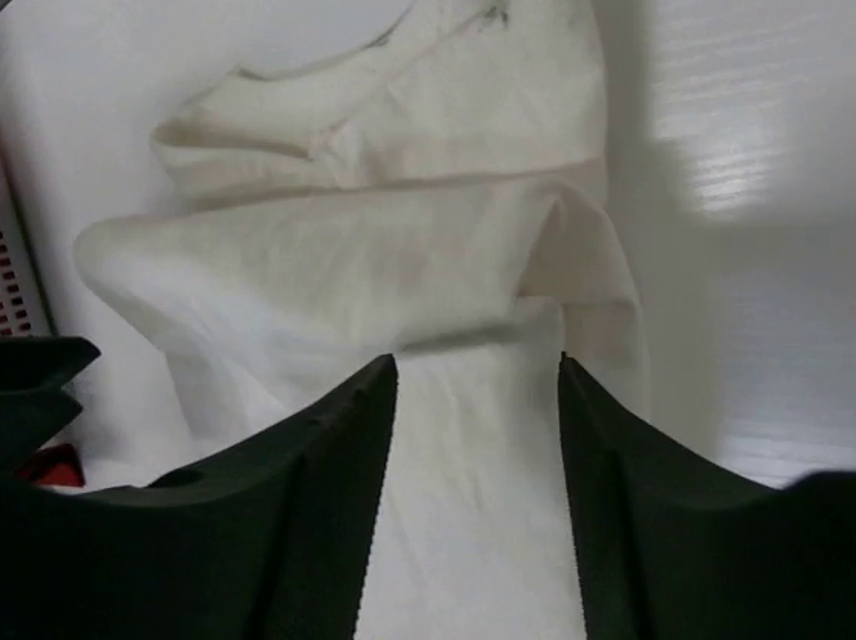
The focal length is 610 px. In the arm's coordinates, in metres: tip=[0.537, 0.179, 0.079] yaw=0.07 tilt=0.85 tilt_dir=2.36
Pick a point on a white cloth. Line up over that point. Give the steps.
White cloth: at (398, 195)
Spot straight below the gripper: (515, 349)
Error right in the image ≈ -0.051 m
Error up in the image ≈ 0.037 m
Image right, in the arm's axes = (cos(yaw), sin(yaw)) = (cos(0.07), sin(0.07)) = (0.998, 0.070)
Image up, in the arm's axes = (-sin(yaw), cos(yaw)) = (-0.070, 0.998)
Move = error right × image right + error up × image up = -0.051 × (0.998, 0.070) + 0.037 × (-0.070, 0.998) = (-0.053, 0.033) m
Goal = tip + move = (0.537, 0.179) + (-0.053, 0.033) = (0.484, 0.212) m
Length of the move = √((-0.053)² + 0.033²) = 0.062 m
Already lined up (within 0.02 m)? 0.062 ≥ 0.02, so no
